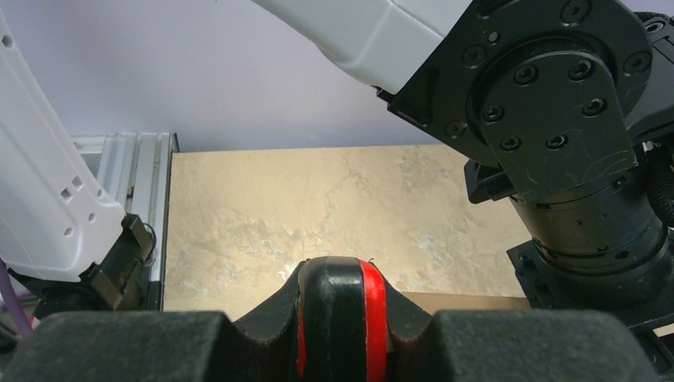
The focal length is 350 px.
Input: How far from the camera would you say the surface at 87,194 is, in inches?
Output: 9.2
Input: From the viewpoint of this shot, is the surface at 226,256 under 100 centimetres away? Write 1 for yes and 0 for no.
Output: 1
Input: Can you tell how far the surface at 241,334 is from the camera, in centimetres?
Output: 3.4
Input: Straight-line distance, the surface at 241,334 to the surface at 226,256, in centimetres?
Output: 44.0
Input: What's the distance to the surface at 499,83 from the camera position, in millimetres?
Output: 99
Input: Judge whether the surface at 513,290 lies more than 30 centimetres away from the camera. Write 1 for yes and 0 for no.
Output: 1
